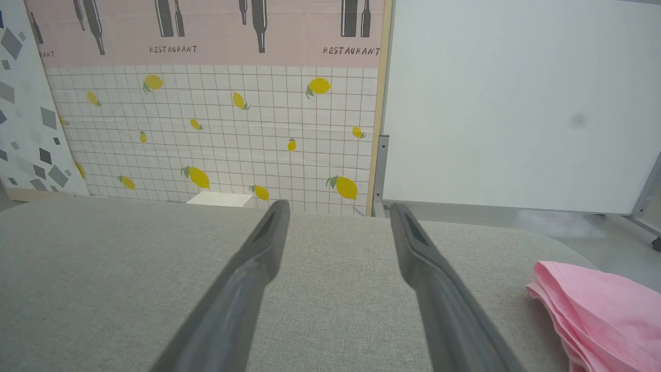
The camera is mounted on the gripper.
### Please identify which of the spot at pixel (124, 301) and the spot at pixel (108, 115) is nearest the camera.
Closer: the spot at pixel (124, 301)

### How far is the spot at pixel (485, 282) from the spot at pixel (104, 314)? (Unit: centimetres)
Approximately 40.8 cm.

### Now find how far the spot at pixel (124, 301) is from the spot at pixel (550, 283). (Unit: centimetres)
About 42.7 cm, straight-line.

